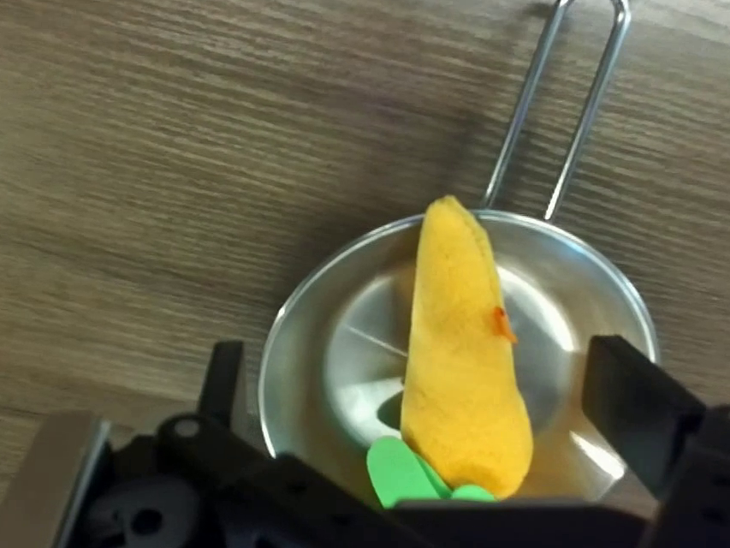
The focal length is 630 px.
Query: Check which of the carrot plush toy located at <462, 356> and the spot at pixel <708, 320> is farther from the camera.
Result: The spot at pixel <708, 320> lies farther out.
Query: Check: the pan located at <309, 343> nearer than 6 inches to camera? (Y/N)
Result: N
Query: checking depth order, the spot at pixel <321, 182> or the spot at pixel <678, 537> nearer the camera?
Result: The spot at pixel <678, 537> is closer to the camera.
